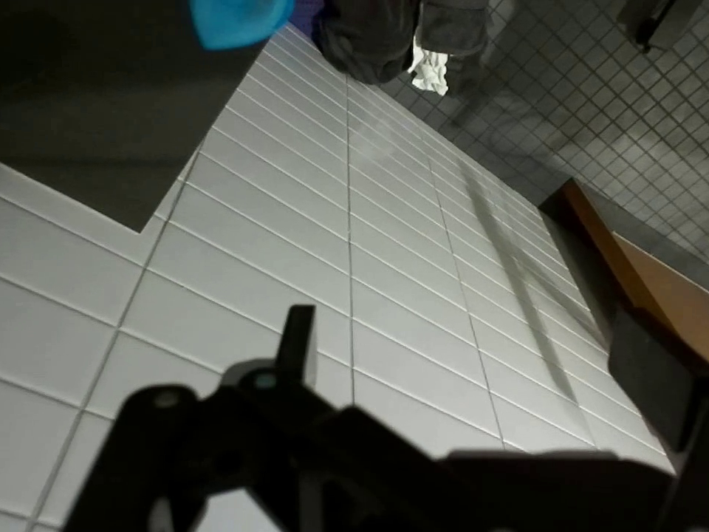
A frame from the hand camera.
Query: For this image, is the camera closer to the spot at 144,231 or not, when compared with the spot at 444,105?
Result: Yes.
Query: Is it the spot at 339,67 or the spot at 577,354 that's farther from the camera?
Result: The spot at 339,67.
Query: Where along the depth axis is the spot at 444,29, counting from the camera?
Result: 1.25 m.
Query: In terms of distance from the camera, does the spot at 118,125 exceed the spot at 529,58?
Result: No.
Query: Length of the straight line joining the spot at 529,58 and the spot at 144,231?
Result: 1.21 m.
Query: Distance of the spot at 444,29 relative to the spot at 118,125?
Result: 1.01 m.
